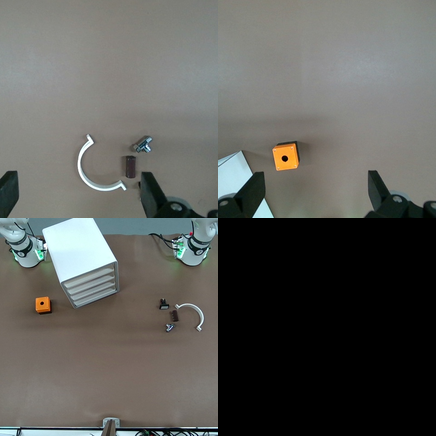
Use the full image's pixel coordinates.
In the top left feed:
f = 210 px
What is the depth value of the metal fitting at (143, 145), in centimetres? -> ~63cm.
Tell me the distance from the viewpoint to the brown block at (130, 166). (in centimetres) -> ~63cm.
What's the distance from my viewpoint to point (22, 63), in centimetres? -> ~60cm.
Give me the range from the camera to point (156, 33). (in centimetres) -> ~63cm.
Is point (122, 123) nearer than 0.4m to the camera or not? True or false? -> False.
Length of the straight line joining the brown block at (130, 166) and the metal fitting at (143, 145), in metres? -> ~0.07m.
